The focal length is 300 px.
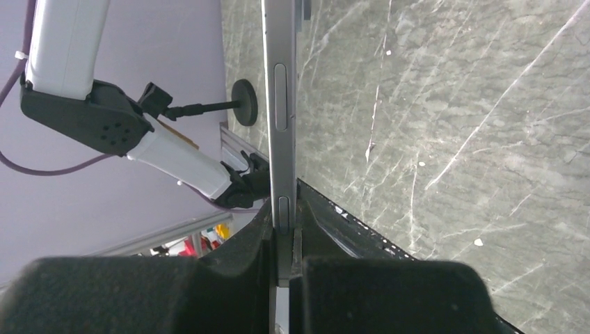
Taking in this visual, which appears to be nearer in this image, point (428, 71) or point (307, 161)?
point (428, 71)

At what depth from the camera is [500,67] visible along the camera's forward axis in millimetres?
278

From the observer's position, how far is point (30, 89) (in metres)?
0.32

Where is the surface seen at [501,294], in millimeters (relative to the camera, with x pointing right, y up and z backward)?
(219, -140, -324)

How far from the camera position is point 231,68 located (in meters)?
0.74

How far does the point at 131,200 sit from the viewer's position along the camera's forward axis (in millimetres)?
800

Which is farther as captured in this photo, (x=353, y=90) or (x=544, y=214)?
(x=353, y=90)

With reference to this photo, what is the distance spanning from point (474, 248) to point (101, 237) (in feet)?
2.82

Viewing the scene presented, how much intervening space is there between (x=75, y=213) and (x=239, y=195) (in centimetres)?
46.2

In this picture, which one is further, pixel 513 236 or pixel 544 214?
pixel 513 236

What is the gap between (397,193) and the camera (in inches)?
16.16

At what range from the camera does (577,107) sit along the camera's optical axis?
0.789 feet

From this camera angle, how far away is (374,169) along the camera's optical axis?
0.43 m

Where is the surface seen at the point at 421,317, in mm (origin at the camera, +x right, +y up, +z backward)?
(12, -15, -30)

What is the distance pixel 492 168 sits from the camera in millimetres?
303

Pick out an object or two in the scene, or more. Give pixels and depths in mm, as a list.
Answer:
- phone [278, 104]: 89 mm

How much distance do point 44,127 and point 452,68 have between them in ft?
2.54

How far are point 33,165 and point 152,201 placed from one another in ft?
0.89
